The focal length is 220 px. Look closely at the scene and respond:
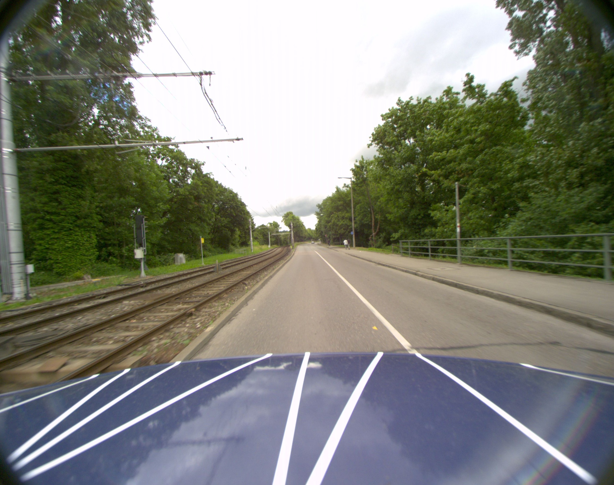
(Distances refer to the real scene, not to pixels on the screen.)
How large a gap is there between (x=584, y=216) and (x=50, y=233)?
23.1 m

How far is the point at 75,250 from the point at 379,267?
53.1ft

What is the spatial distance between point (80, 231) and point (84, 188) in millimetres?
2305

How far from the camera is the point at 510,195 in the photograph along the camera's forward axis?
11675 millimetres

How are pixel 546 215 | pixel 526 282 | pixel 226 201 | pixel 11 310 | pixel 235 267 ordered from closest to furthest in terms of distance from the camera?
pixel 526 282 → pixel 11 310 → pixel 546 215 → pixel 235 267 → pixel 226 201

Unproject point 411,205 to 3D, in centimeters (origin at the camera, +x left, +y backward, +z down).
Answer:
(-1053, -2204, -399)

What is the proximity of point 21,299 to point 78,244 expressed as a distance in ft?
14.0

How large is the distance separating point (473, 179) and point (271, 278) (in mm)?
12957

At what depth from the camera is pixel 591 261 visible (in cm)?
704

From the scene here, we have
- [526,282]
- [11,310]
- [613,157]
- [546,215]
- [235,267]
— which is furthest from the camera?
[235,267]

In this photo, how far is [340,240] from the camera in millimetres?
61043

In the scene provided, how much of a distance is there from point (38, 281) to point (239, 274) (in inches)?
358

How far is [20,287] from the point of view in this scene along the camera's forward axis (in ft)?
25.8

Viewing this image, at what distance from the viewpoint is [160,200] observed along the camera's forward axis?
678 inches

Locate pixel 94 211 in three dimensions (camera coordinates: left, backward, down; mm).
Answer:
(12064, -12156, -1882)

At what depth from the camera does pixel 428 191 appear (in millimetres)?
18377

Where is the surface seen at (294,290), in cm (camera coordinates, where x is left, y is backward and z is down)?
(46, -729, 155)

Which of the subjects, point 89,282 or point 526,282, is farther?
point 89,282

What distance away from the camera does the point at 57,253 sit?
10.8 meters

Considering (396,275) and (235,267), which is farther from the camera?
(235,267)

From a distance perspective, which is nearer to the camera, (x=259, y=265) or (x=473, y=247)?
(x=473, y=247)

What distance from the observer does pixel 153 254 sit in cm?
2006

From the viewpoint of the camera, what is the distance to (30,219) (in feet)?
34.7
